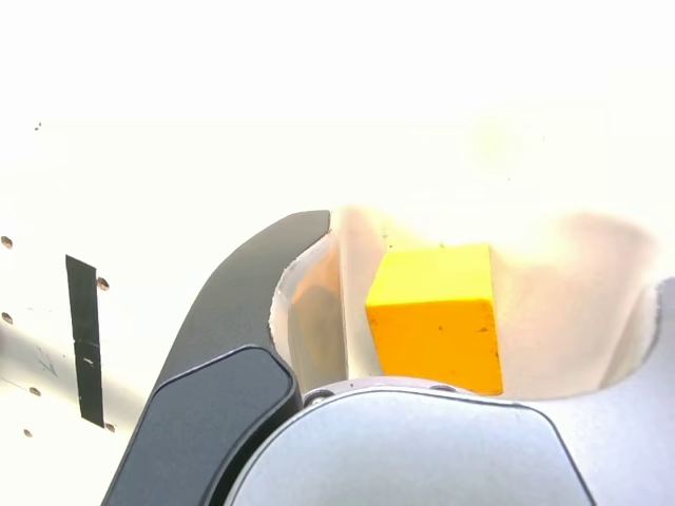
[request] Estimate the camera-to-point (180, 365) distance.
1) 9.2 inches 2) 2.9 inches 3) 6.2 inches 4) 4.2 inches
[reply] 2) 2.9 inches
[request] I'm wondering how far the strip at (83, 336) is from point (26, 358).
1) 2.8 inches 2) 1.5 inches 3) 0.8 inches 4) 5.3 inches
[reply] 1) 2.8 inches
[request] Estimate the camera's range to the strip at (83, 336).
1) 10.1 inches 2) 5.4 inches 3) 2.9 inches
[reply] 1) 10.1 inches
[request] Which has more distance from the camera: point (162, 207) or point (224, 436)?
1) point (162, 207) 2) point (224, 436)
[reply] 1) point (162, 207)
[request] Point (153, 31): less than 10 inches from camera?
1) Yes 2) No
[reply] 1) Yes
